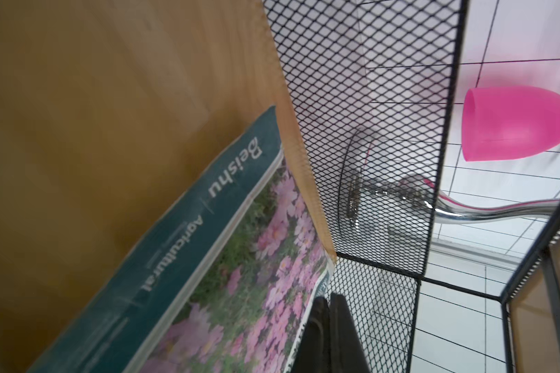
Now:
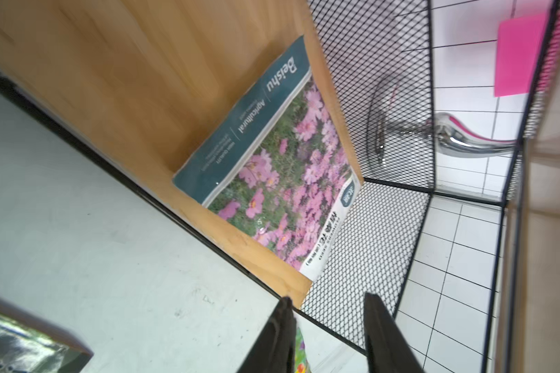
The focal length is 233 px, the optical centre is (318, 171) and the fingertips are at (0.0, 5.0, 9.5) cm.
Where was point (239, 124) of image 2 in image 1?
[143, 277]
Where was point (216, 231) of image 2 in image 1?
out of view
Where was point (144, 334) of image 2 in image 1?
out of view
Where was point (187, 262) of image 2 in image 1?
out of view
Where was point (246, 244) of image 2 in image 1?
out of view
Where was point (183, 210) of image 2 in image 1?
out of view
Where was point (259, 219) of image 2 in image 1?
out of view
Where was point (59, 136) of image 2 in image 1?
out of view
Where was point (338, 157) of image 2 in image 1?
[313, 254]
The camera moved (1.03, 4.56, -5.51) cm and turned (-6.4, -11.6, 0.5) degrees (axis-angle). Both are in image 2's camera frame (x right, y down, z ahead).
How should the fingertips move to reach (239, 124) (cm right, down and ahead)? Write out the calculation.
In image 1: (143, 277)
Lens distortion: small
Without the rotation = (143, 277) rotated by (6.4, 11.6, -0.5) degrees = (214, 238)
Disparity in y = 238 − 124 = 114 px
Pixels from centre = 238 − 171 = 67 px
Depth = (focal length × move down − pixels from centre × move ahead) ÷ disparity = (233 × 4.56 − 67 × (-5.51)) ÷ 114 = (1062.48 − (-369.17)) ÷ 114 = 1431.65 ÷ 114 = 12.6 cm
Right of the camera = (x − centre x) × depth ÷ focal length = (239 − 318) × 12.6 ÷ 233 = -4.3 cm
Down from the camera = (y − centre y) × depth ÷ focal length = (124 − 171) × 12.6 ÷ 233 = -2.5 cm
From the fingertips = (right, down, depth) − fingertips = (-4.3, -2.5, 12.6) − (0.0, 5.0, 9.5) = (-4.3, -7.5, 3.1) cm
Is that point where the fingertips would close? no
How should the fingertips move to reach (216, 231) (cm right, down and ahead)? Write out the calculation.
In image 1: out of view, so can't triangulate
Estimated depth ≈ 13.9 cm
Right of the camera ≈ -6.1 cm
Down from the camera ≈ 3.4 cm
From the fingertips = (right, down, depth) − fingertips = (-6.1, 3.4, 13.9) − (0.0, 5.0, 9.5) = (-6.1, -1.6, 4.4) cm
Is that point where the fingertips would close? no
